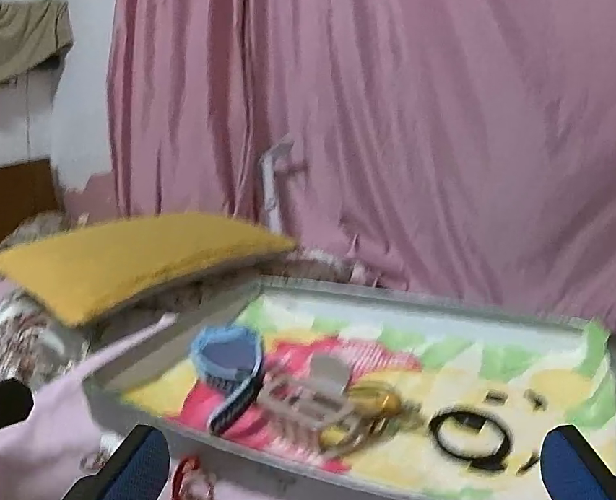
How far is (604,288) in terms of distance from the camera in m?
1.102

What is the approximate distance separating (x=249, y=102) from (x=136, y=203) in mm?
868

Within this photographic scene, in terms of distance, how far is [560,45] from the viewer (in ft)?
3.316

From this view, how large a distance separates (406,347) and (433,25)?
116.0 cm

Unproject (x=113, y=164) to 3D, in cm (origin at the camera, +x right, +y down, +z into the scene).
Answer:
(-95.8, -43.7, 202.0)

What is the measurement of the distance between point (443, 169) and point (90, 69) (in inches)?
77.26

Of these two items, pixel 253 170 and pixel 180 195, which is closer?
pixel 253 170

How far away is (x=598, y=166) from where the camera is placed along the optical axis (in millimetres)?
1042

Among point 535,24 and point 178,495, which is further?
point 535,24

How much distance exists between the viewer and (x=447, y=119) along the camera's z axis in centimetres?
126.2

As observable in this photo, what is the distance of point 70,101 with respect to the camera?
2.259 meters

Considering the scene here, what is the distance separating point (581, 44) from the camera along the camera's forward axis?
976 millimetres

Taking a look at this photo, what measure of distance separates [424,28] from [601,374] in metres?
1.228

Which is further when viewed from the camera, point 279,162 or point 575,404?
point 279,162

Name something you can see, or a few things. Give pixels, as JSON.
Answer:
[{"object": "gold-coloured bangle", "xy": [365, 419]}]

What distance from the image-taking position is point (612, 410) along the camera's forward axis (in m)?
0.229

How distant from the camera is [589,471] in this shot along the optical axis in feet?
0.228

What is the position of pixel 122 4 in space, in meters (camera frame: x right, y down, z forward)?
(-0.879, -1.159, 1.712)
